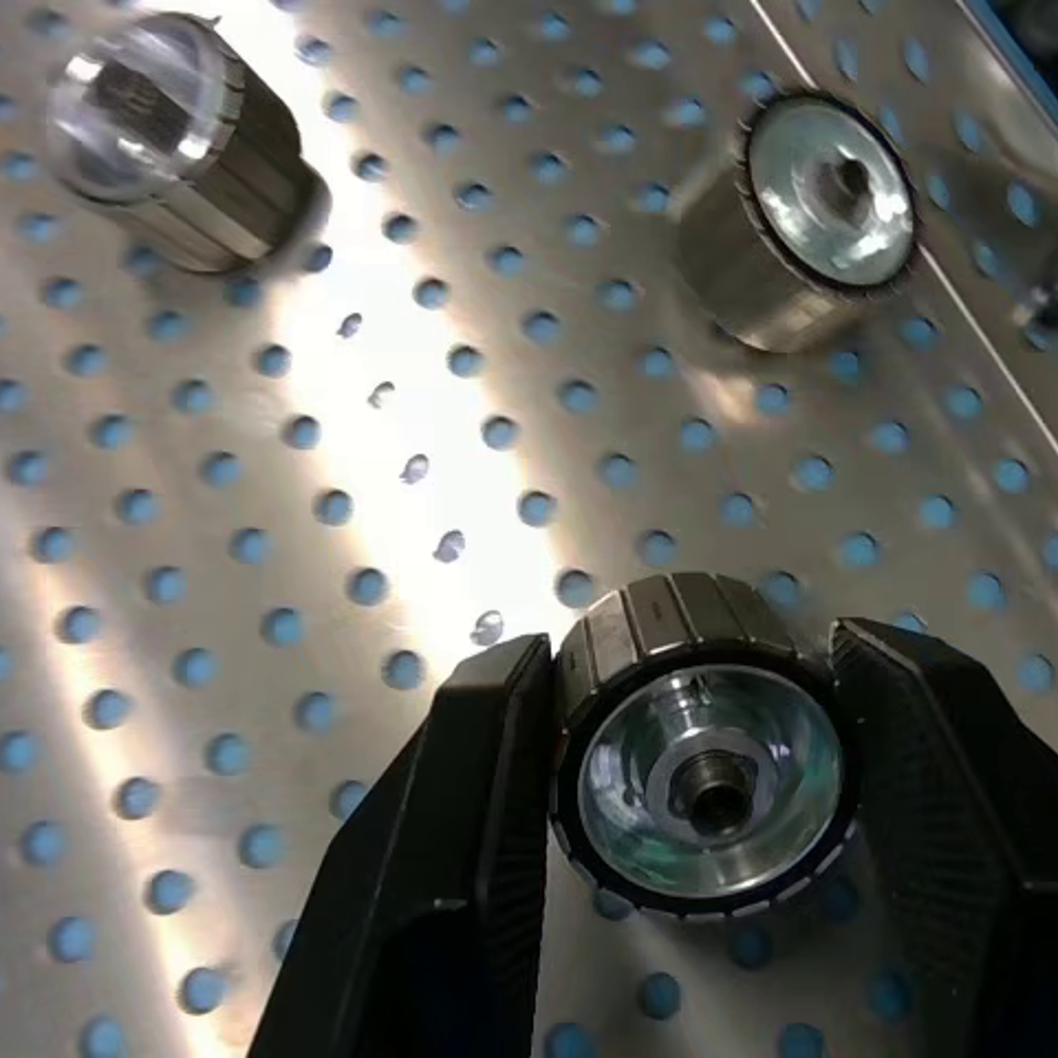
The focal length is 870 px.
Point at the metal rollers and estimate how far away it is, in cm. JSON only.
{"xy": [706, 763], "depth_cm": 9.7}
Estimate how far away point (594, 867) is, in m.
0.10
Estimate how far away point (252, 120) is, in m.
0.14
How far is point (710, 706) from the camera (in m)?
0.10
